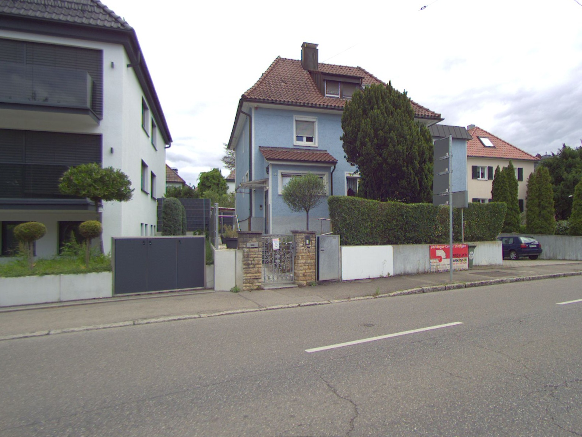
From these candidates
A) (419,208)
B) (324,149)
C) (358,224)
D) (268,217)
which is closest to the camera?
(358,224)

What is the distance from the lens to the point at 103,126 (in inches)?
462

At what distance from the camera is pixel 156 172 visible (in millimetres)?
21173

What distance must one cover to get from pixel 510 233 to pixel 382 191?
11648 millimetres

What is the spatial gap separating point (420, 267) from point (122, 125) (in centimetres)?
1099

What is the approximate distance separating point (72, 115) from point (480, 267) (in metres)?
14.4

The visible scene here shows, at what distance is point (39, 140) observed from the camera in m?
11.6

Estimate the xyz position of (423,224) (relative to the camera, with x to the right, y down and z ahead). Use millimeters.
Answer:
(4555, 181, 12028)

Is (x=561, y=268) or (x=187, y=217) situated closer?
(x=561, y=268)

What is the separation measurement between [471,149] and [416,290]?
92.8ft

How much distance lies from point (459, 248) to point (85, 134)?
13.3 meters

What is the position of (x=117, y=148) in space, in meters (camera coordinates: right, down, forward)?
(-5.55, -2.16, 11.82)

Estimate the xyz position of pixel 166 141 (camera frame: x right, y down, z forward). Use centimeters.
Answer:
(-856, -513, 2522)

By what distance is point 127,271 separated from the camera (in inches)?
319

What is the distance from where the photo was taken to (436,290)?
8.80m

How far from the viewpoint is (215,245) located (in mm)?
8788

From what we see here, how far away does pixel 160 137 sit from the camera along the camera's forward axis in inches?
917

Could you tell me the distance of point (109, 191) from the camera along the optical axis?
9.42 m

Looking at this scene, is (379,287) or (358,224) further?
(358,224)

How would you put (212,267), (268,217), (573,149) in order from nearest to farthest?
(212,267)
(268,217)
(573,149)

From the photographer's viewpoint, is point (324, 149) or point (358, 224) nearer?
point (358, 224)

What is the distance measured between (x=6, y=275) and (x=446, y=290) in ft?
31.2

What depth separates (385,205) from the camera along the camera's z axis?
36.6 ft
